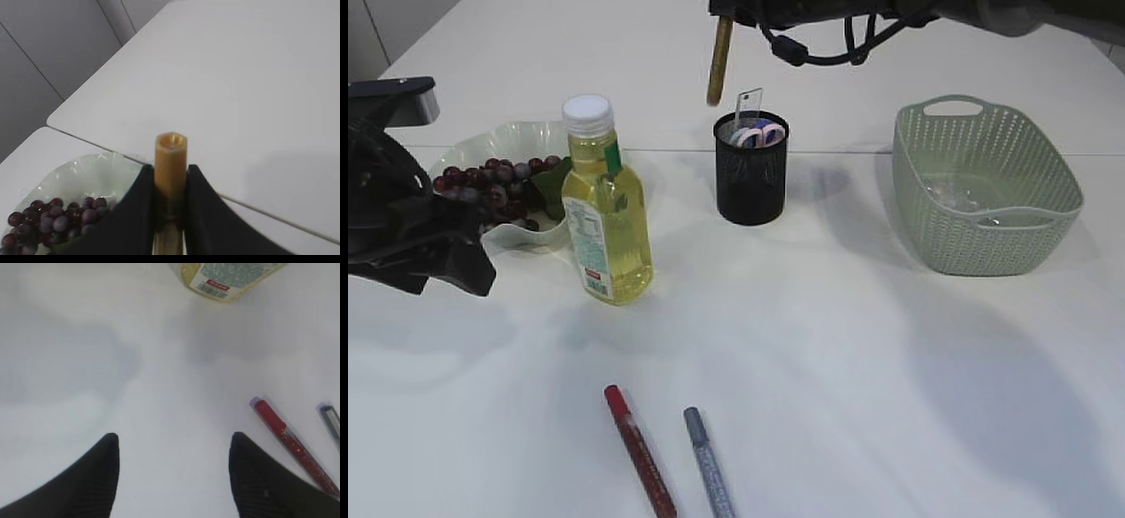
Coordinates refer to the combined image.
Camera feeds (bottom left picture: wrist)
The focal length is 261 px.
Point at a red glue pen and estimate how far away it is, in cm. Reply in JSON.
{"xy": [291, 445], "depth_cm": 24.7}
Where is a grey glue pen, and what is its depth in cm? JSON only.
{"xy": [331, 423], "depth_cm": 25.4}
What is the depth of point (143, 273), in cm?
23.0
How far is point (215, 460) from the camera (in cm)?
24.7
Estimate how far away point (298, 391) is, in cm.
25.6
